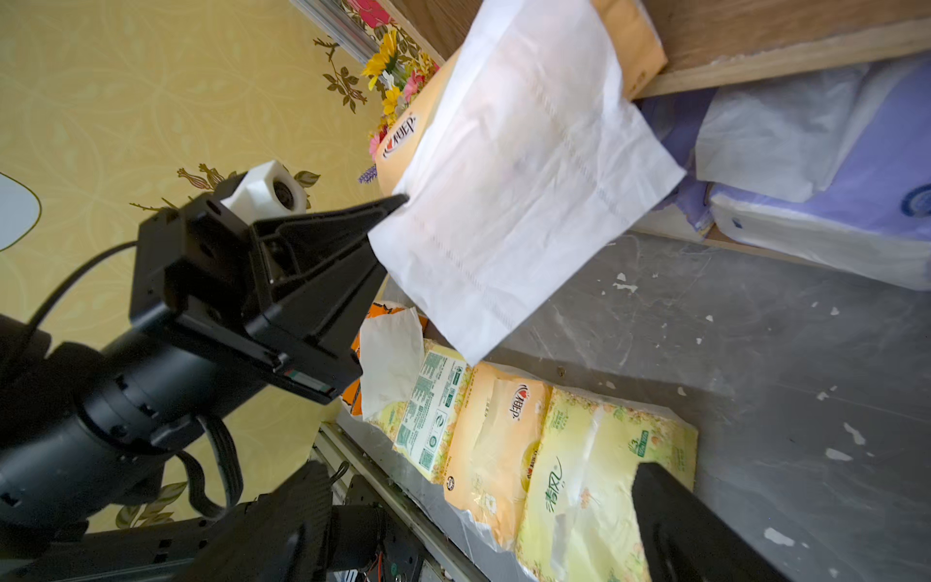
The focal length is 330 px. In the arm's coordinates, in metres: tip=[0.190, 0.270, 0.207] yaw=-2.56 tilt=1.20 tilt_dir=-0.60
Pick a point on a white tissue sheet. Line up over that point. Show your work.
White tissue sheet: pixel (520, 202)
Going straight down, the gripper lands at: (696, 504)
Error right in the picture ≈ 0.022 m, after correcting for the viewing angle (in raw pixels, the point is left of the landing spot)
Error up in the picture ≈ 0.093 m
Picture right, in the arm's axes = (cos(yaw), sin(yaw)) = (cos(-2.56), sin(-2.56)) = (-0.836, -0.549)
Picture up, in the arm's axes = (-sin(yaw), cos(yaw)) = (0.549, -0.836)
Move = error right * picture right + error up * picture up = 0.022 * (-0.836, -0.549) + 0.093 * (0.549, -0.836) = (0.033, -0.090) m
New position = tip + move = (0.190, 0.270) + (0.033, -0.090) = (0.223, 0.180) m
Length of the move = sqrt(0.033^2 + (-0.090)^2) = 0.096 m
Lined up already (within 0.02 m)? 0.096 >= 0.02, so no
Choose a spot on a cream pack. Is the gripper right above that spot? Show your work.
Cream pack: pixel (499, 433)
Going straight down, the gripper lands at: (696, 504)
Error right in the picture ≈ -0.118 m
Error up in the picture ≈ 0.049 m
Picture right, in the arm's axes = (cos(yaw), sin(yaw)) = (cos(-2.56), sin(-2.56)) = (-0.836, -0.549)
Picture up, in the arm's axes = (-sin(yaw), cos(yaw)) = (0.549, -0.836)
Move = error right * picture right + error up * picture up = -0.118 * (-0.836, -0.549) + 0.049 * (0.549, -0.836) = (0.126, 0.024) m
New position = tip + move = (0.190, 0.270) + (0.126, 0.024) = (0.316, 0.294) m
Length of the move = sqrt(0.126^2 + 0.024^2) = 0.128 m
Lined up (within 0.02 m)? 0.128 >= 0.02, so no
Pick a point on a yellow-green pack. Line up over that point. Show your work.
Yellow-green pack: pixel (603, 478)
Going straight down, the gripper lands at: (696, 504)
Error right in the picture ≈ -0.034 m
Error up in the picture ≈ 0.013 m
Picture right, in the arm's axes = (cos(yaw), sin(yaw)) = (cos(-2.56), sin(-2.56)) = (-0.836, -0.549)
Picture up, in the arm's axes = (-sin(yaw), cos(yaw)) = (0.549, -0.836)
Move = error right * picture right + error up * picture up = -0.034 * (-0.836, -0.549) + 0.013 * (0.549, -0.836) = (0.036, 0.008) m
New position = tip + move = (0.190, 0.270) + (0.036, 0.008) = (0.226, 0.278) m
Length of the move = sqrt(0.036^2 + 0.008^2) = 0.037 m
Lined up already (within 0.02 m)? 0.037 >= 0.02, so no
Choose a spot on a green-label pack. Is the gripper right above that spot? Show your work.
Green-label pack: pixel (433, 402)
Going straight down, the gripper lands at: (696, 504)
Error right in the picture ≈ -0.202 m
Error up in the picture ≈ 0.089 m
Picture right, in the arm's axes = (cos(yaw), sin(yaw)) = (cos(-2.56), sin(-2.56)) = (-0.836, -0.549)
Picture up, in the arm's axes = (-sin(yaw), cos(yaw)) = (0.549, -0.836)
Move = error right * picture right + error up * picture up = -0.202 * (-0.836, -0.549) + 0.089 * (0.549, -0.836) = (0.218, 0.036) m
New position = tip + move = (0.190, 0.270) + (0.218, 0.036) = (0.408, 0.306) m
Length of the move = sqrt(0.218^2 + 0.036^2) = 0.221 m
Lined up (within 0.02 m)? 0.221 >= 0.02, so no
